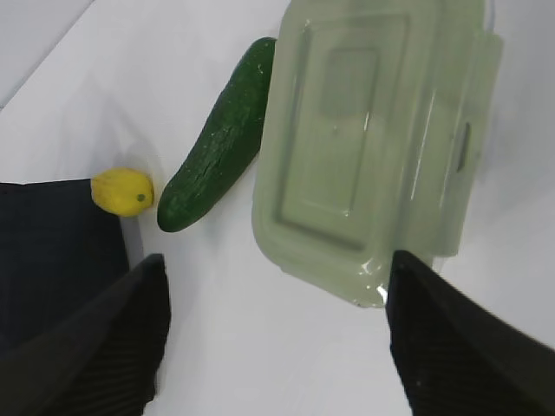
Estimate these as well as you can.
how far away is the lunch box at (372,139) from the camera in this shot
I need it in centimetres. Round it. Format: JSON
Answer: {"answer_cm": 18}
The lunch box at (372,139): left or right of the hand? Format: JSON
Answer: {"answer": "right"}
